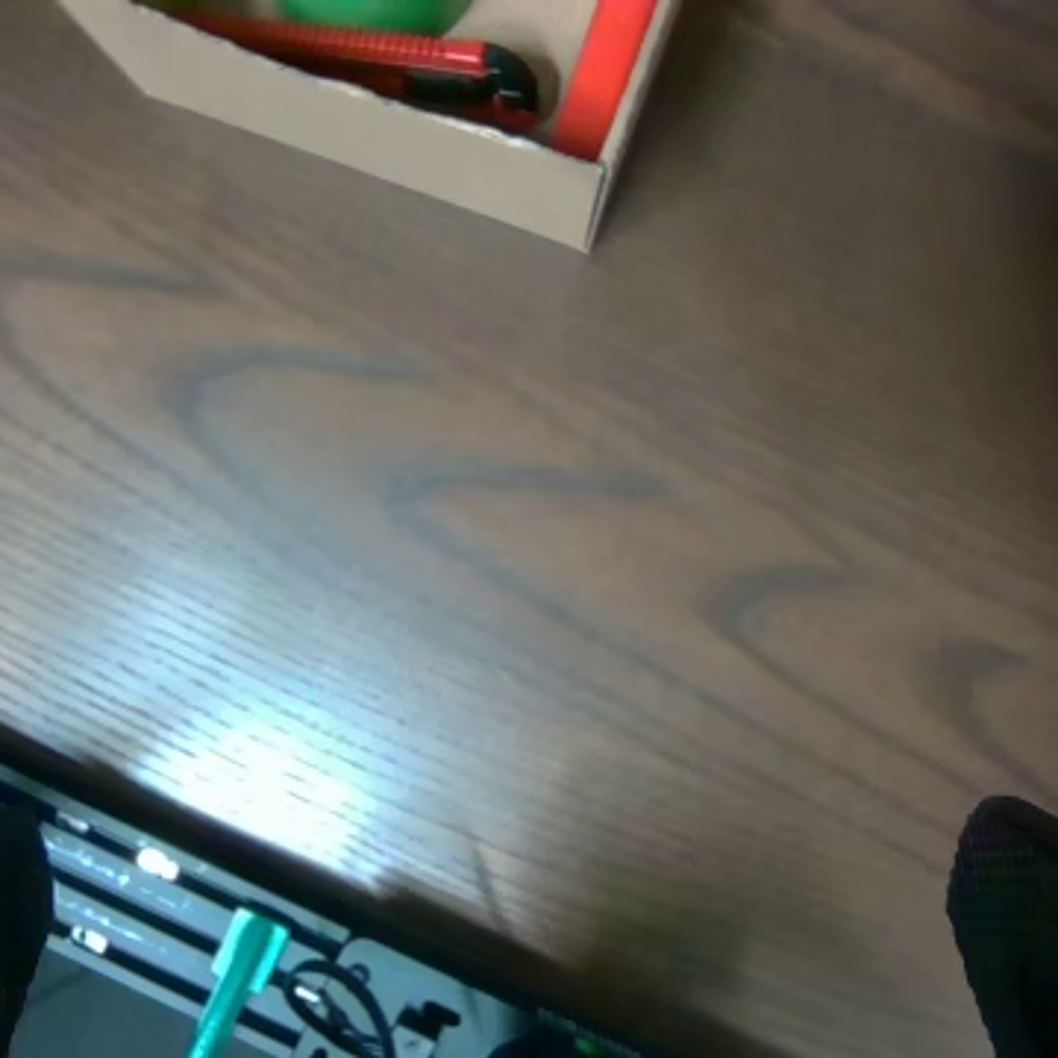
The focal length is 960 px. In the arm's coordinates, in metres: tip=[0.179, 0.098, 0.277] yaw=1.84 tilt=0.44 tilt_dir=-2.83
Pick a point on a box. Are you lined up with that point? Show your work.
Box: at (454, 160)
Where the gripper would land: (511, 618)
Gap right in the image ~ -0.020 m
Gap up in the image ~ 0.158 m
Image right, in the arm's axes = (cos(yaw), sin(yaw)) = (cos(1.84), sin(1.84)) = (-0.266, 0.964)
Image up, in the arm's axes = (-sin(yaw), cos(yaw)) = (-0.964, -0.266)
Move = gap right * image right + gap up * image up = -0.020 * (-0.266, 0.964) + 0.158 * (-0.964, -0.266) = (-0.147, -0.061) m
Target = tip + move = (0.179, 0.098) + (-0.147, -0.061) = (0.032, 0.037) m
Length of the move = sqrt((-0.147)**2 + (-0.061)**2) = 0.159 m
Lined up (within 0.02 m)? 0.159 >= 0.02, so no
